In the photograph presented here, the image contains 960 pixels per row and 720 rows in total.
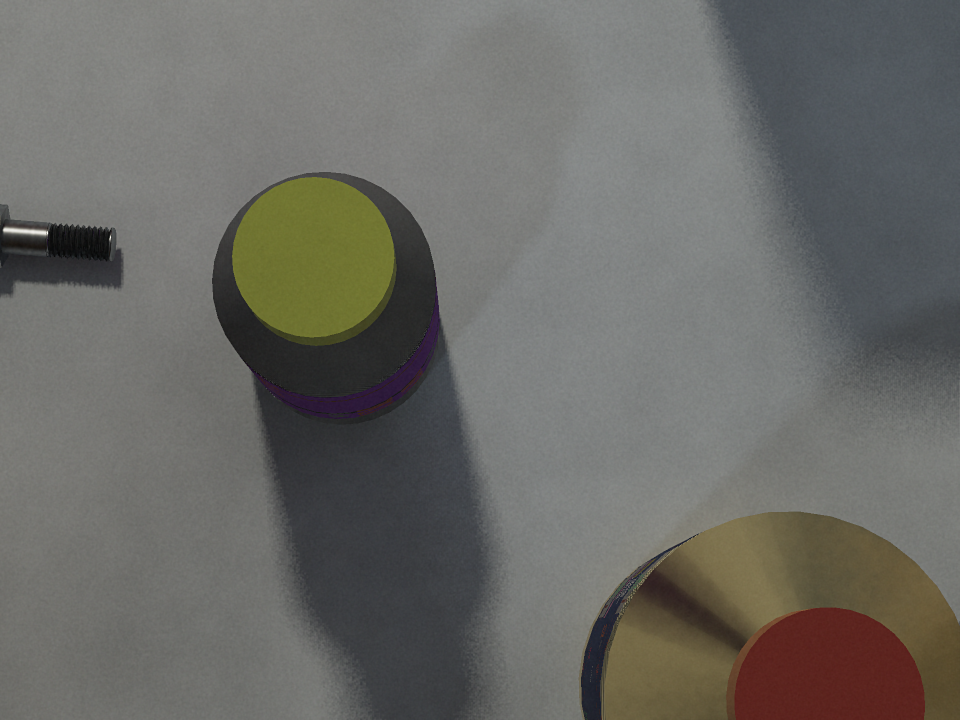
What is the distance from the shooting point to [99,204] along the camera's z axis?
22.38 inches

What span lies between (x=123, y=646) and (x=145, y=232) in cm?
9.3

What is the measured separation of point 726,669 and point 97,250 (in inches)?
8.12

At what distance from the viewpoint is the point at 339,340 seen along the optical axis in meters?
0.472

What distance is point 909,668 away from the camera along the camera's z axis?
394 millimetres

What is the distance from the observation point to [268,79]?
572 mm

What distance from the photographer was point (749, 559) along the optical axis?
0.433 m

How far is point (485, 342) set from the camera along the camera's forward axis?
0.565m

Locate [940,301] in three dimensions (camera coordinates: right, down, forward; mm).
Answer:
(104, -13, 566)

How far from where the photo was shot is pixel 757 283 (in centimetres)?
56.7

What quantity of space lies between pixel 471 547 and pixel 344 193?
122 millimetres

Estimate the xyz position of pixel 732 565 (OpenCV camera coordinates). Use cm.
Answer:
(4.4, 3.6, 43.3)

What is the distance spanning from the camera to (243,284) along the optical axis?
463mm

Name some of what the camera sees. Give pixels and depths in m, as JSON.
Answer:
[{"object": "bolt", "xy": [54, 239], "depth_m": 0.559}]

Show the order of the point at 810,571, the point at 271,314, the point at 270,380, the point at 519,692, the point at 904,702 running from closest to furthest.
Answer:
the point at 904,702, the point at 810,571, the point at 271,314, the point at 270,380, the point at 519,692

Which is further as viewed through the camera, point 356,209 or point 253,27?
point 253,27

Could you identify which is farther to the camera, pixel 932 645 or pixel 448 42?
pixel 448 42

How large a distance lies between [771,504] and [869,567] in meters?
0.127
